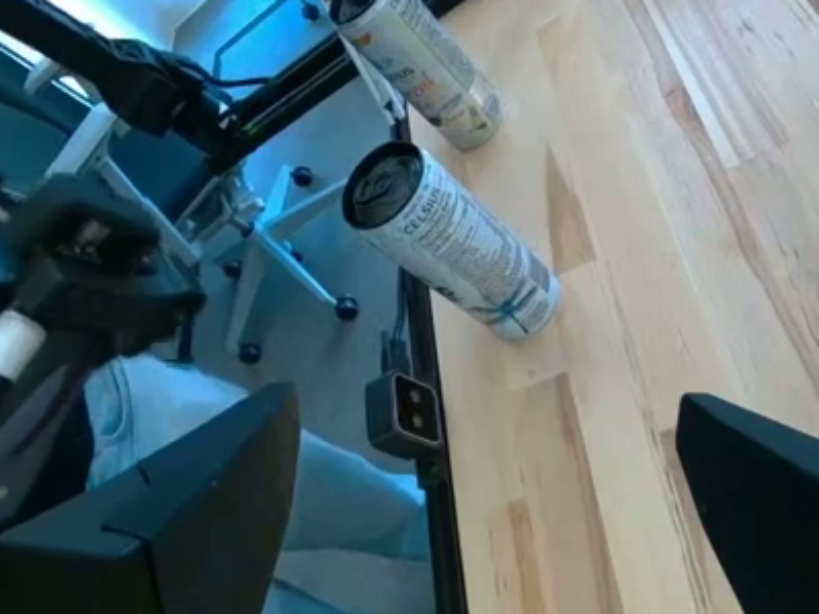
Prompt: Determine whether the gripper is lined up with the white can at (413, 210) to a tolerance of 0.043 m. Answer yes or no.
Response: Yes

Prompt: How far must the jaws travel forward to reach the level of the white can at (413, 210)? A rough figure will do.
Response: Around 10 in

